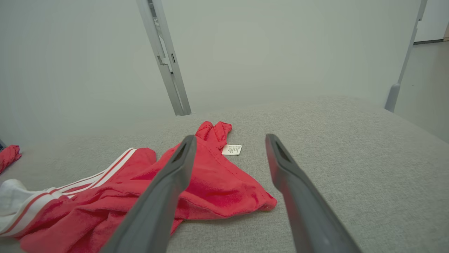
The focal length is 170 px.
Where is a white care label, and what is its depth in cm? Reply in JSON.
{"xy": [231, 149], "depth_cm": 29.9}
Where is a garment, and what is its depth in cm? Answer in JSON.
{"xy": [64, 219], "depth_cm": 16.8}
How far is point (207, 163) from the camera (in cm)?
24.8
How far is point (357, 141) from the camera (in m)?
0.278
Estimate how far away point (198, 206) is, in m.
0.188
